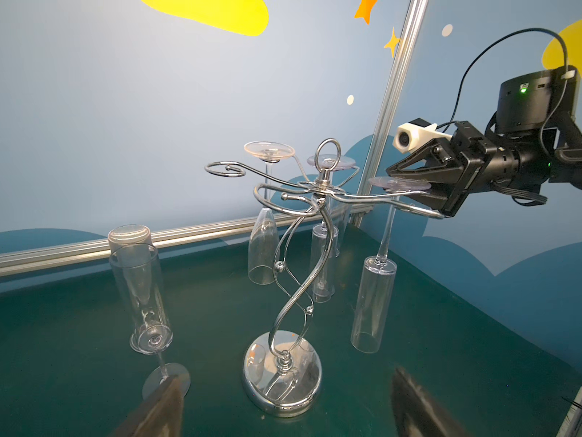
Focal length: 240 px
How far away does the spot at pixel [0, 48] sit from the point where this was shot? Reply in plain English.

The z-distance from the camera to the spot at pixel [0, 48] is 0.373 m.

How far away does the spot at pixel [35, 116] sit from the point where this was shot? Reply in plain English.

The z-distance from the camera to the spot at pixel [35, 116] is 0.416 m.

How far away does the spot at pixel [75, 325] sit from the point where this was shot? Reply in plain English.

The z-distance from the camera to the spot at pixel [75, 325] is 0.431 m.

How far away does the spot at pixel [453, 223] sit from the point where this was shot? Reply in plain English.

The z-distance from the camera to the spot at pixel [453, 223] is 0.738 m.

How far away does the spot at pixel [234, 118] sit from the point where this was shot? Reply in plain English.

The z-distance from the camera to the spot at pixel [234, 118] is 0.604 m.

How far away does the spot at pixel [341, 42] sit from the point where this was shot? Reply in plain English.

The z-distance from the camera to the spot at pixel [341, 42] is 0.682 m.

